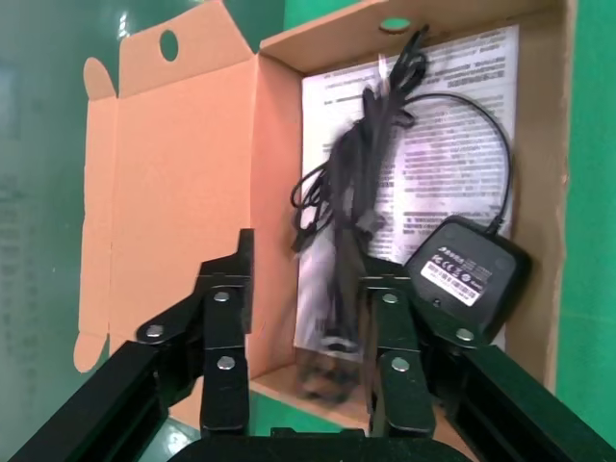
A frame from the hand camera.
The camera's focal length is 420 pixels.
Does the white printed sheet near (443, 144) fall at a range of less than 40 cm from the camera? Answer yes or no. Yes.
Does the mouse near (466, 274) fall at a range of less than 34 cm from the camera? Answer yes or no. Yes.
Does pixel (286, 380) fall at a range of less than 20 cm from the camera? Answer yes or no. No.
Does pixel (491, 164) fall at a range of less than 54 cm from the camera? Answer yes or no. Yes.
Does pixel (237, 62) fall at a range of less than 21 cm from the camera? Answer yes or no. No.
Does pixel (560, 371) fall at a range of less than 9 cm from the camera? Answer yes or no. No.
